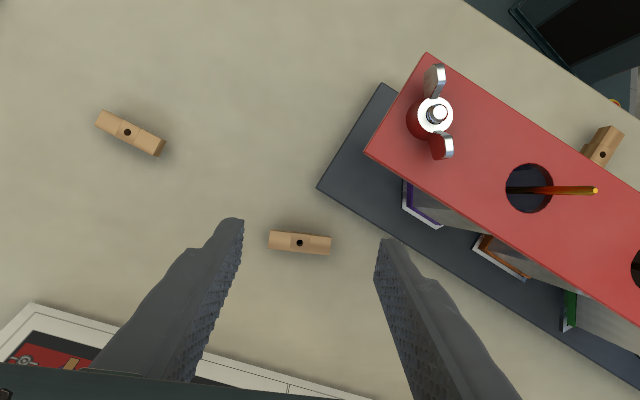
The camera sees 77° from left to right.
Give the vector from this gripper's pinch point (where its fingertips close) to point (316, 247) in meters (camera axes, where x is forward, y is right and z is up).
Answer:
(0.104, 0.002, -0.011)

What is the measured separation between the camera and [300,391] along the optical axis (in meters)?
0.316

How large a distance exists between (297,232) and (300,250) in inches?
0.63

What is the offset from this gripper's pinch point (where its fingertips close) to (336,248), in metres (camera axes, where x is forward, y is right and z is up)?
(0.125, 0.019, -0.014)

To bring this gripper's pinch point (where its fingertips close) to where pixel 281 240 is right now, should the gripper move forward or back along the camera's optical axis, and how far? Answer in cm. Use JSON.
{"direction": "forward", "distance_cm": 10.3}

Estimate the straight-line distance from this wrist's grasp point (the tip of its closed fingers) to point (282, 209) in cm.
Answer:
12.5

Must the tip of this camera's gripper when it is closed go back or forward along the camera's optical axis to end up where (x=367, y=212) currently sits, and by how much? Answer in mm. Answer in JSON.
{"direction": "forward", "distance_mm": 114}

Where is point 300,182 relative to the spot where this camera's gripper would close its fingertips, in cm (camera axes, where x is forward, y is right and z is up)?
(12.2, -1.1, 4.0)

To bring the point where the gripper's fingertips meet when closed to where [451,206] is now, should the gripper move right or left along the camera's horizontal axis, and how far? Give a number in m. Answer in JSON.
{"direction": "right", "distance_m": 0.068}

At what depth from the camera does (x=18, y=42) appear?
1.026 ft

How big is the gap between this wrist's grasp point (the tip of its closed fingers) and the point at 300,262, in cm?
12.6

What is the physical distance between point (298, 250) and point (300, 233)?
0.013 m

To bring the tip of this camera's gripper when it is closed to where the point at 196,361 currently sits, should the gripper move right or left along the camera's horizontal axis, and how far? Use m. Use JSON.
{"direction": "left", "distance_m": 0.033}

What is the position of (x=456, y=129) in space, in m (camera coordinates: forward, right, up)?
(0.191, 0.065, 0.033)

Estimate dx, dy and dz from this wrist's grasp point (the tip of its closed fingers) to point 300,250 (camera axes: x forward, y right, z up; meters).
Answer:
(0.104, -0.010, -0.013)

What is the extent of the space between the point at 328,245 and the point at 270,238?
45 mm

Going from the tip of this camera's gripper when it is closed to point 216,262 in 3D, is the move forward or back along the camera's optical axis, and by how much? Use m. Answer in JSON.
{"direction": "back", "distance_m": 0.058}

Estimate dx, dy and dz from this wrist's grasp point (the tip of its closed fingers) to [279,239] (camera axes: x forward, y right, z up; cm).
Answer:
(10.2, -2.6, -0.4)

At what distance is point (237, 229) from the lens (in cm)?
18.5

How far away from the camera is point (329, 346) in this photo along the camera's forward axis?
33.2cm
